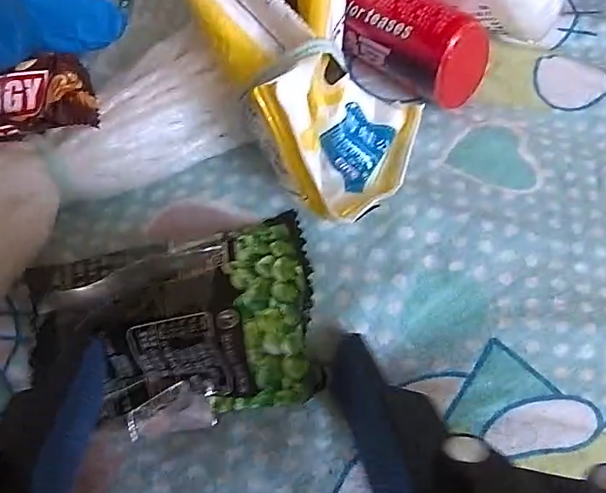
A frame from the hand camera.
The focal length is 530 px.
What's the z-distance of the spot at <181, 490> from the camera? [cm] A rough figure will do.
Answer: about 10cm
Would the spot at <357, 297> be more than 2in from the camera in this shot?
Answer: yes
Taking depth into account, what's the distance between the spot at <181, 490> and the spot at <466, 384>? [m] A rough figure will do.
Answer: about 0.07m
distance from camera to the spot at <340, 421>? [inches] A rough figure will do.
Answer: about 4in
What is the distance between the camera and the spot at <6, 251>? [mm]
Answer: about 116mm
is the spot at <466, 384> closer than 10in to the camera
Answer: yes
